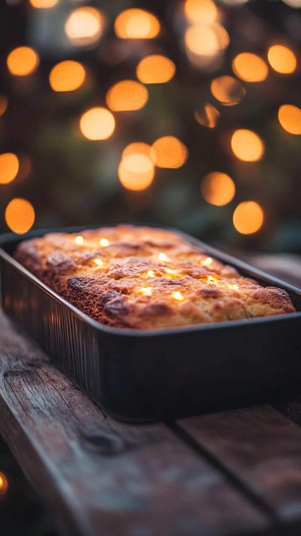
- Guess how far the baked loaf at column 145, row 279 is from the lens. In centimeters, please.
- Approximately 52 centimetres
